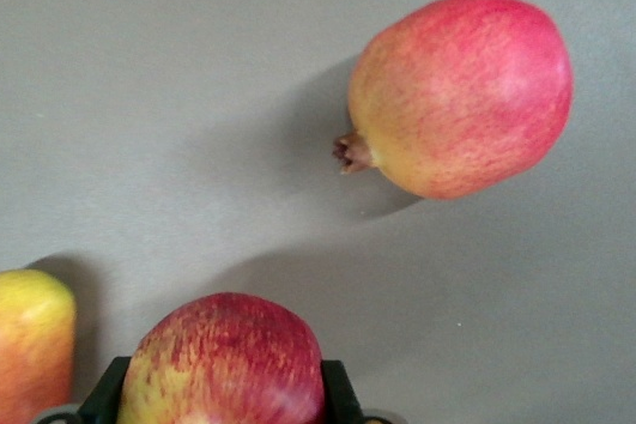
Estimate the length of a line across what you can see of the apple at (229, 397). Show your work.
Actual size ~ 5.6 cm
Opposite edges: (121, 397), (323, 397)
Size in the image = 323 - 121 = 202 px
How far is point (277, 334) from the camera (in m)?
0.132
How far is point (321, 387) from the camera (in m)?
0.130
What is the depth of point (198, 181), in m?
0.223
